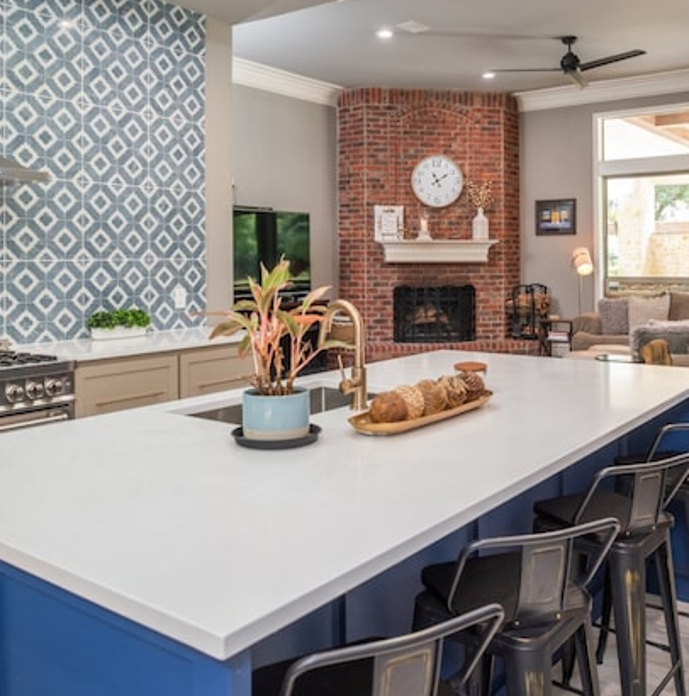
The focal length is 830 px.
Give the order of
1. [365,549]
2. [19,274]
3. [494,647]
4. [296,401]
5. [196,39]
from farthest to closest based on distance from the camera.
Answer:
1. [196,39]
2. [19,274]
3. [296,401]
4. [494,647]
5. [365,549]

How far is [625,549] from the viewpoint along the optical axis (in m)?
1.82

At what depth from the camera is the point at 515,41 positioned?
6.92 metres

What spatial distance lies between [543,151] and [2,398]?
7182mm

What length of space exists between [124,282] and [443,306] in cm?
490

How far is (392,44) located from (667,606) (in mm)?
5769

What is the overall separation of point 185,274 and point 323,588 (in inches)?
162

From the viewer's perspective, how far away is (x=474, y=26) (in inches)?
255

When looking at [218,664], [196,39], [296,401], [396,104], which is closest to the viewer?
[218,664]

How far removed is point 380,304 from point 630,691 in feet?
22.7

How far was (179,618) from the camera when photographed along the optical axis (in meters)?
0.97

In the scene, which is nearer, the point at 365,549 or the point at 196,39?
the point at 365,549

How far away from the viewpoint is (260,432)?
1867 millimetres

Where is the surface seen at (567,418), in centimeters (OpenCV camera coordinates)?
(59, 19, 215)

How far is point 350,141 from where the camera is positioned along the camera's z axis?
8.59 metres

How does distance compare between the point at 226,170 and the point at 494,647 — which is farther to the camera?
the point at 226,170

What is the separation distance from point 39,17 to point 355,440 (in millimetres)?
3250

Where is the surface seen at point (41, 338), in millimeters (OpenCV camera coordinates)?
(-1516, -39, 4245)

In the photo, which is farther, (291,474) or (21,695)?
(291,474)

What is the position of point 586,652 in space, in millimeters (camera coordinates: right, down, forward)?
(487, 612, 1597)

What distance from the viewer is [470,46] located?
277 inches

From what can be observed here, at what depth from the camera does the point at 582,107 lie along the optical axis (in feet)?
29.2

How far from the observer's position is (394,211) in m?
8.54
